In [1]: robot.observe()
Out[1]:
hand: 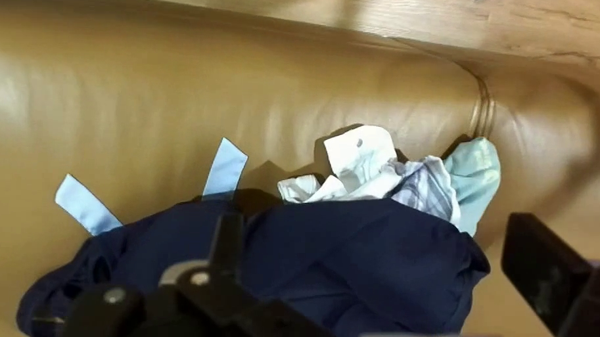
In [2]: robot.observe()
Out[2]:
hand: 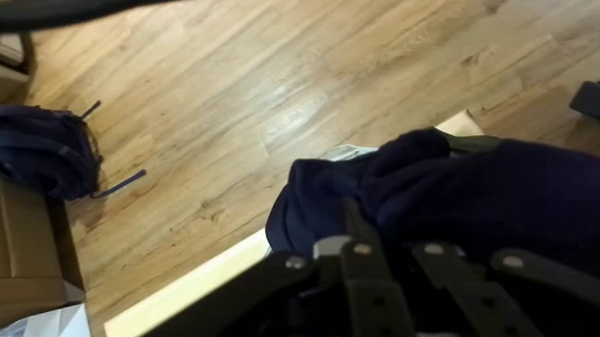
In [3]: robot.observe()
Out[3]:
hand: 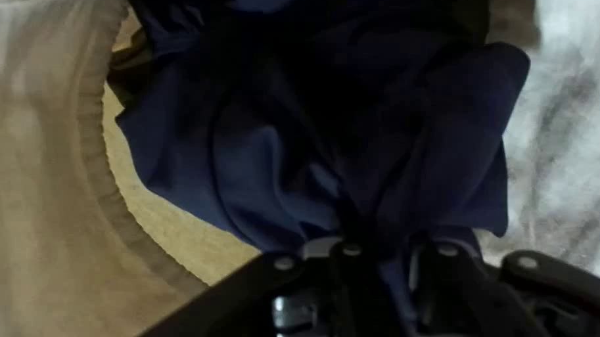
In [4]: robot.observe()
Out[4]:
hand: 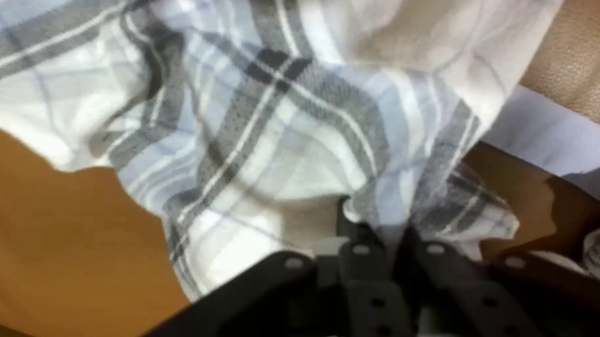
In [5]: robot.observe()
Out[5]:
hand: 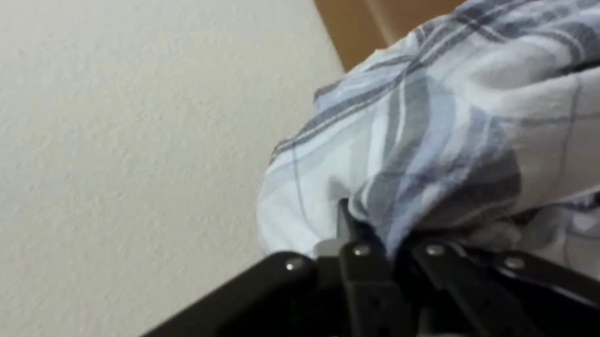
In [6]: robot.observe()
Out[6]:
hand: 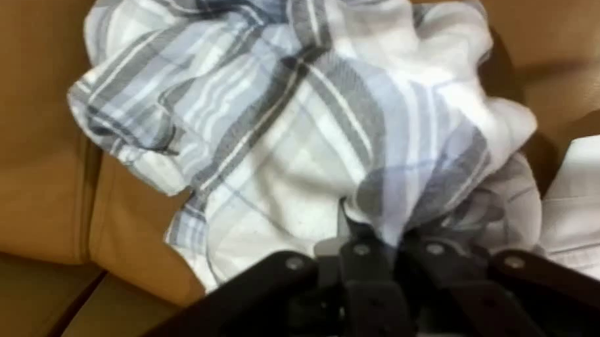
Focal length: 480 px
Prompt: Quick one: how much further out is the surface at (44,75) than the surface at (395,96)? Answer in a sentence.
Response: Subtracting the depth of the surface at (395,96) from that of the surface at (44,75) gives 226 mm.

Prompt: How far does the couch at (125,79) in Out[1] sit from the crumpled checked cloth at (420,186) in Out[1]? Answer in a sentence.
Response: Taking depth into account, the crumpled checked cloth at (420,186) in Out[1] and the couch at (125,79) in Out[1] are 307 mm apart.

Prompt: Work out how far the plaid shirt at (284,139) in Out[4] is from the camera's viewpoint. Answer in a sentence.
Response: The distance from the camera to the plaid shirt at (284,139) in Out[4] is 159 mm.

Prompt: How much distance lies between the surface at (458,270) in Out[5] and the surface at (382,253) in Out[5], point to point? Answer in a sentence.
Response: The distance separating the surface at (458,270) in Out[5] and the surface at (382,253) in Out[5] is roughly 21 mm.

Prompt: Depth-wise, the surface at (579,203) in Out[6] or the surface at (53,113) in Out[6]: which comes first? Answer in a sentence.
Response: Of the surface at (579,203) in Out[6] and the surface at (53,113) in Out[6], nearest the camera position is the surface at (579,203) in Out[6].

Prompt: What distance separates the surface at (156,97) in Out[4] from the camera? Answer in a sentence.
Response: In camera coordinates, the surface at (156,97) in Out[4] has a depth of 174 mm.

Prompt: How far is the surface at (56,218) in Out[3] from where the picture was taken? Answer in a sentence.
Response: The surface at (56,218) in Out[3] is at a depth of 306 mm.

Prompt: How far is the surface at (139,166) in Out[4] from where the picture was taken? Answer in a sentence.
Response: The photo places the surface at (139,166) in Out[4] at a depth of 178 mm.

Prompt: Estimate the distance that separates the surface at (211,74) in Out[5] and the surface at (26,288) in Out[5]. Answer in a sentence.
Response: The estimated distance from the surface at (26,288) in Out[5] to the surface at (211,74) in Out[5] is 365 mm.

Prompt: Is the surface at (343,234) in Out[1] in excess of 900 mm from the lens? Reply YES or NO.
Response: NO

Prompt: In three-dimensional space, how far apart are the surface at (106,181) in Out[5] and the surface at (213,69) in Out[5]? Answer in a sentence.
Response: Measured in 3D, the distance from the surface at (106,181) in Out[5] to the surface at (213,69) in Out[5] is 230 mm.

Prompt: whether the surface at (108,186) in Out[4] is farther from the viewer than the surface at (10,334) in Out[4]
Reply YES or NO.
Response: NO

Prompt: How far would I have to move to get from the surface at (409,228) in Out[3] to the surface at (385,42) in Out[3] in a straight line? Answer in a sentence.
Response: The straight-line distance between the surface at (409,228) in Out[3] and the surface at (385,42) in Out[3] is 76 mm.

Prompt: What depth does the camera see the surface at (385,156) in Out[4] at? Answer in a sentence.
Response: The surface at (385,156) in Out[4] appears at a camera distance of 144 mm.

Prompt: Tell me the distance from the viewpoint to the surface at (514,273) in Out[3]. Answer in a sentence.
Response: The estimated depth of the surface at (514,273) in Out[3] from the camera is 119 mm.

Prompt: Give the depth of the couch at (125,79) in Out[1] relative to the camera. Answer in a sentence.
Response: Relative to the camera, the couch at (125,79) in Out[1] sits at a depth of 460 mm.

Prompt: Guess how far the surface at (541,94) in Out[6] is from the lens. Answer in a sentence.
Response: Along the camera's viewing axis, the surface at (541,94) in Out[6] is 320 mm out.

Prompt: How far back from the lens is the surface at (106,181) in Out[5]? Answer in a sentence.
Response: The camera sees the surface at (106,181) in Out[5] at a depth of 576 mm.

